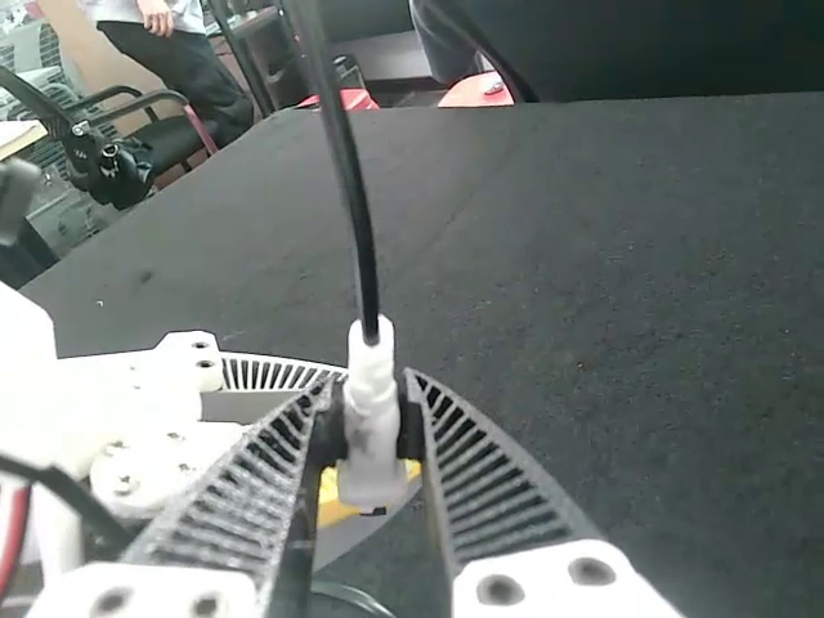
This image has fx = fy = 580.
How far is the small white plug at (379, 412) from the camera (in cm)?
12.2
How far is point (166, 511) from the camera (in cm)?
8.5
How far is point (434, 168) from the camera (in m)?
0.47
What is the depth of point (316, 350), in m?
0.34
